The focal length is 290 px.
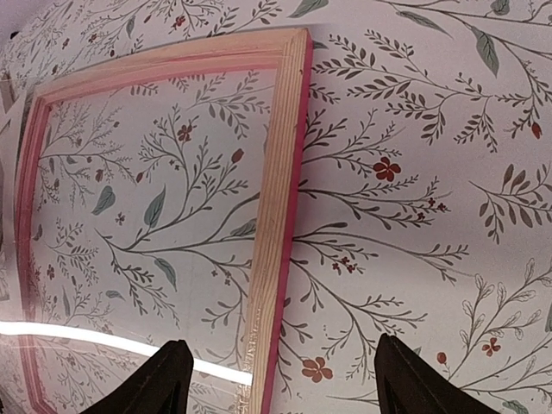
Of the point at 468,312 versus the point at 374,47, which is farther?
the point at 374,47

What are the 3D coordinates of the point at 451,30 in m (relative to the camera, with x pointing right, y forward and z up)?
(0.117, 0.150, 0.118)

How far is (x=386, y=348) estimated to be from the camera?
8.4 centimetres

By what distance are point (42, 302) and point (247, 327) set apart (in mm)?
265

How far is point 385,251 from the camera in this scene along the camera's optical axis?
155 mm

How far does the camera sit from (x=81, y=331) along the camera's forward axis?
222 millimetres

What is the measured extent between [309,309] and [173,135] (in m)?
0.151

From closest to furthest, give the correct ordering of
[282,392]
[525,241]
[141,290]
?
[525,241] → [282,392] → [141,290]

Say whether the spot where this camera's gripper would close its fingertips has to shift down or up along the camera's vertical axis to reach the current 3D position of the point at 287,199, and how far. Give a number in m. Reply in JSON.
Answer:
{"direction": "up", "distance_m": 0.055}

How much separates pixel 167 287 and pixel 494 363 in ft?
0.734

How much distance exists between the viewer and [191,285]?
0.188 meters

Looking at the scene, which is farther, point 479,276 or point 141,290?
point 141,290

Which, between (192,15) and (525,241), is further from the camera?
(192,15)

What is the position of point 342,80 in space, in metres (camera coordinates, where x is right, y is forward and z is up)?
(0.041, 0.169, 0.078)

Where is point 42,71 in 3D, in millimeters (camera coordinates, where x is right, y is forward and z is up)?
(-331, 292, 189)

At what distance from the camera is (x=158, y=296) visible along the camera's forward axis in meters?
0.196

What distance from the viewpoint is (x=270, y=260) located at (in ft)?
0.502

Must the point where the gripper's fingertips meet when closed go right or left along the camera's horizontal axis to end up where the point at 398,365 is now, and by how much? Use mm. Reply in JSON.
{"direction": "right", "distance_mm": 34}

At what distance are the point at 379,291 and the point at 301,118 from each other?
10.8cm

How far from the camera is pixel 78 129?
0.795 feet

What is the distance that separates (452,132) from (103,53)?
0.324 meters

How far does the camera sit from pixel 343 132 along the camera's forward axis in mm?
167

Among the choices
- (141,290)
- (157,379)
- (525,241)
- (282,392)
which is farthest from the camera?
(141,290)

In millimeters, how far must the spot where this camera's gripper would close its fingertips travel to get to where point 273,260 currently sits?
64

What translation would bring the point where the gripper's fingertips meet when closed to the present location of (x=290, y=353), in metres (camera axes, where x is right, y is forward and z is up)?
(0.006, 0.072, -0.038)

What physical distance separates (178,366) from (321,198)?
0.117m

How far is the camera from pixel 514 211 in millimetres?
133
